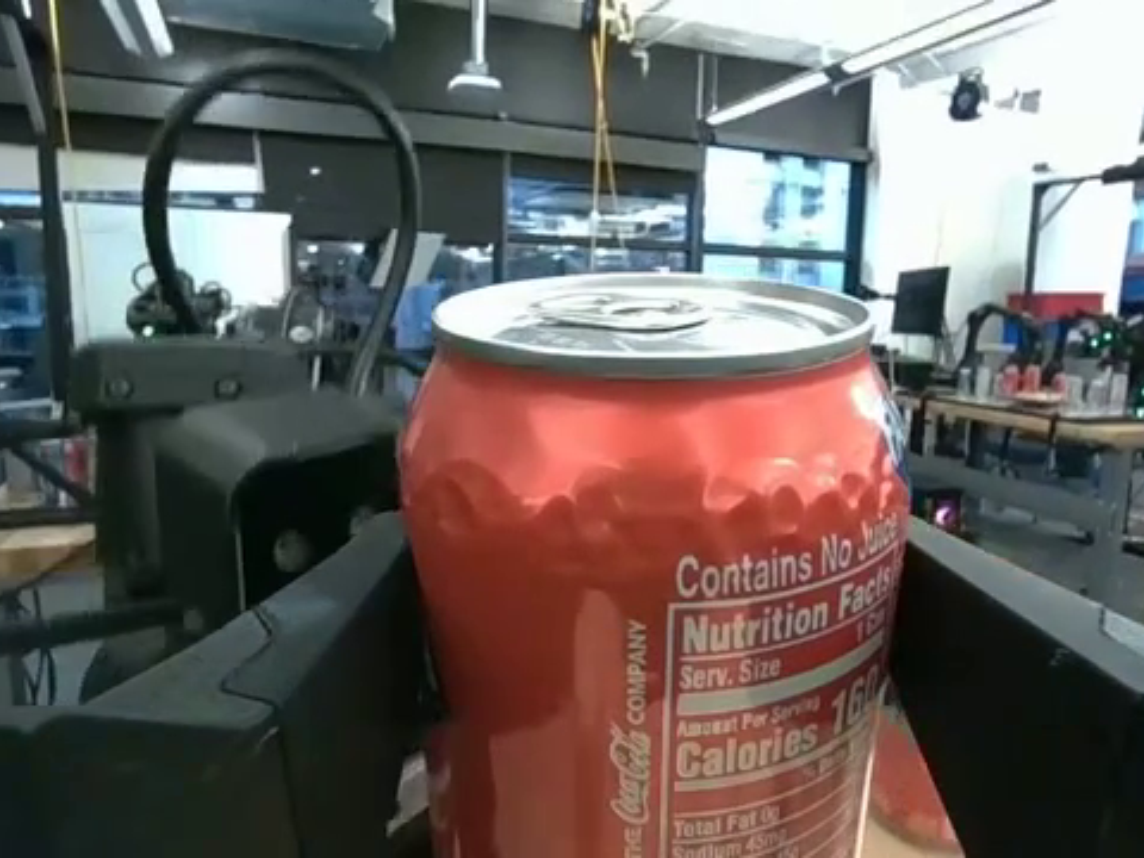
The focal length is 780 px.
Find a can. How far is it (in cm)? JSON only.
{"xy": [658, 496], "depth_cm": 7.1}
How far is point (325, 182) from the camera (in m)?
4.667
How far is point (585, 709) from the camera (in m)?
0.076
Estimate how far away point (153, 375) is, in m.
0.209
